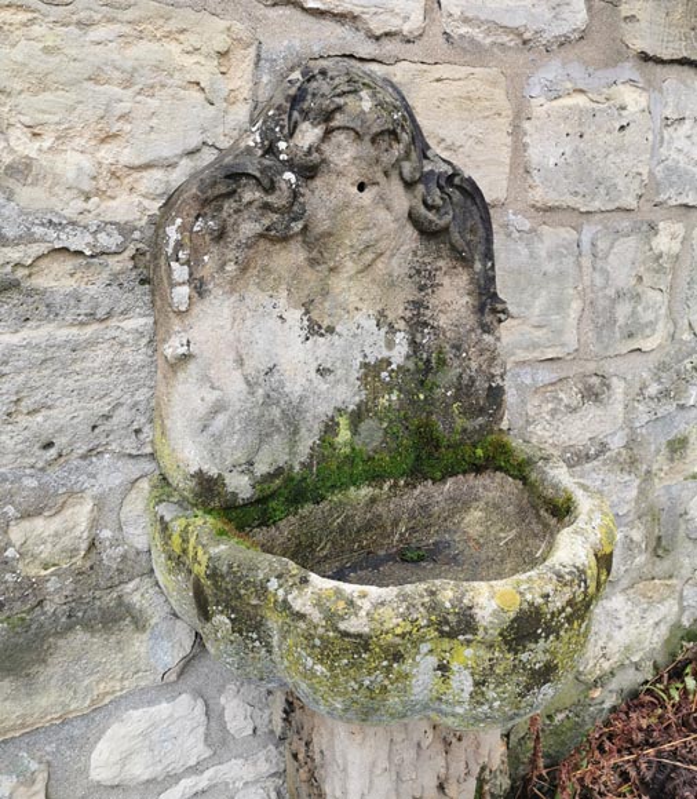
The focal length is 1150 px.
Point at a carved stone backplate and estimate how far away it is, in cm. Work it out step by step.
Pixel: (323, 292)
Edge pixels: (236, 503), (401, 94)
Size in the image = sqrt((401 - 236)^2 + (503 - 94)^2) = 441 px
Real size ≈ 57.8 cm
Distance from the camera = focal length * real size / size in the image = 1150 * 57.8 / 441 = 150.7 cm
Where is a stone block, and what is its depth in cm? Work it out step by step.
Pixel: (587, 139)
Edge pixels: (577, 68), (597, 210)
Size in the image = sqrt((597 - 577)^2 + (210 - 68)^2) = 143 px
Real size ≈ 22.1 cm
Distance from the camera = focal length * real size / size in the image = 1150 * 22.1 / 143 = 177.7 cm
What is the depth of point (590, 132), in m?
1.77
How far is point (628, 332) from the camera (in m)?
1.94
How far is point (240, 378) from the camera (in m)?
1.48
